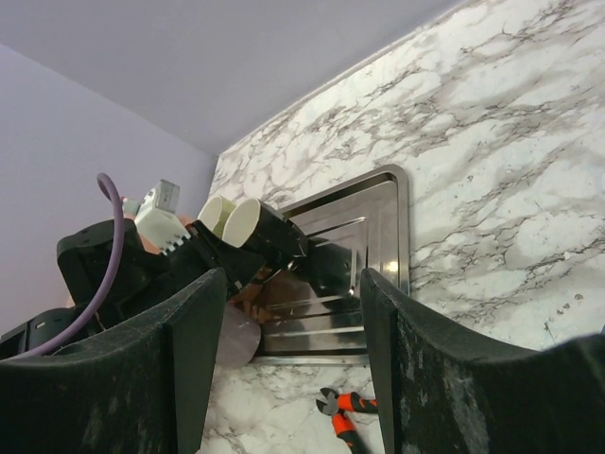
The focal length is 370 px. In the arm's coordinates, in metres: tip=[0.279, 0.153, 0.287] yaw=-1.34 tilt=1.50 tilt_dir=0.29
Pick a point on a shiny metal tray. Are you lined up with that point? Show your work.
Shiny metal tray: pixel (355, 221)
Going straight down, the gripper lands at: (528, 382)
Offset right in the image ≈ -0.149 m
Offset up in the image ≈ 0.239 m
Image right, in the arm's axes = (cos(yaw), sin(yaw)) = (cos(-1.34), sin(-1.34)) = (0.229, -0.973)
Image up, in the arm's axes = (-sin(yaw), cos(yaw)) = (0.973, 0.229)
Move = offset right · image right + offset up · image up = -0.149 · (0.229, -0.973) + 0.239 · (0.973, 0.229) = (0.198, 0.200) m
Goal = tip + move = (0.279, 0.153) + (0.198, 0.200) = (0.477, 0.353) m
Distance to move = √(0.198² + 0.200²) = 0.281 m
Lined up (within 0.02 m)? 0.281 ≥ 0.02, so no
